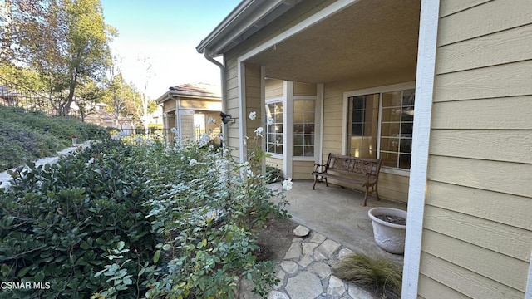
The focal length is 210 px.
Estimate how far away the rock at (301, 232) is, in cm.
249.4
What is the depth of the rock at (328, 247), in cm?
221.1
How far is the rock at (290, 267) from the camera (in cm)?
199.5
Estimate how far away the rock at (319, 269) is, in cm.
194.9
